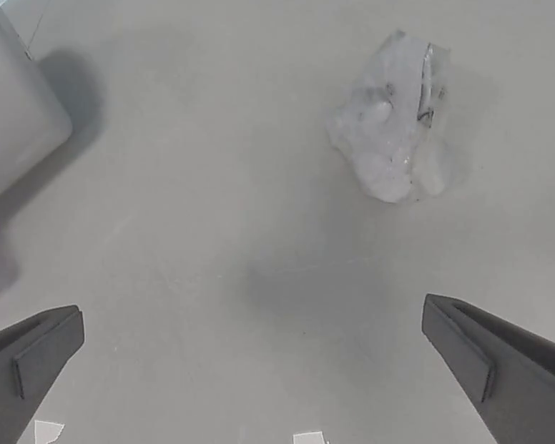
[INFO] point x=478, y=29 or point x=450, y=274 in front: point x=450, y=274
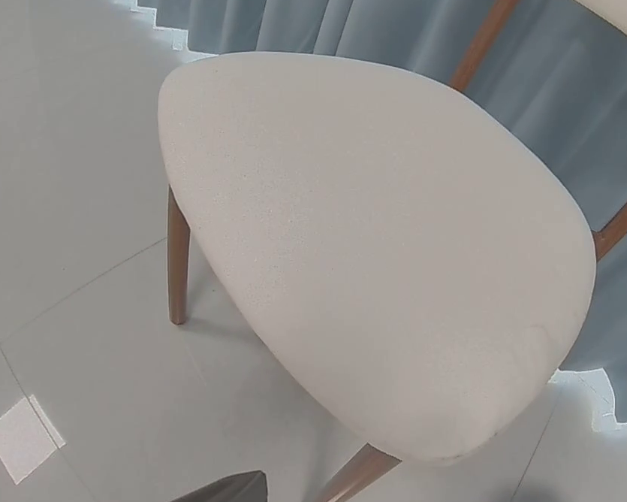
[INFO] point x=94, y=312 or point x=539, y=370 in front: point x=539, y=370
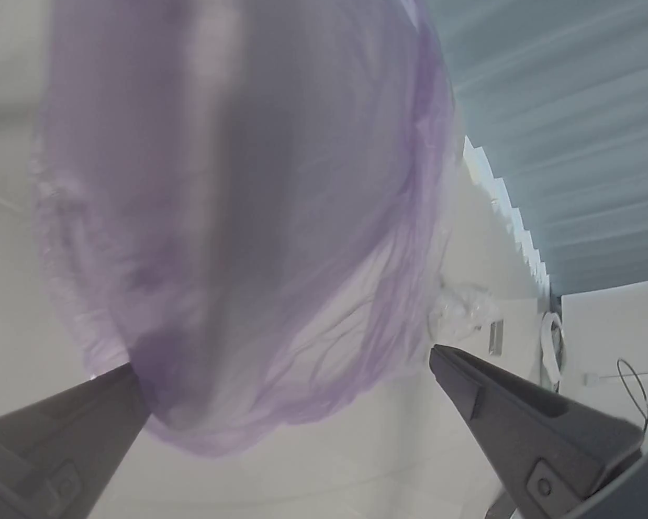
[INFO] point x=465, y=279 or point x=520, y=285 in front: point x=465, y=279
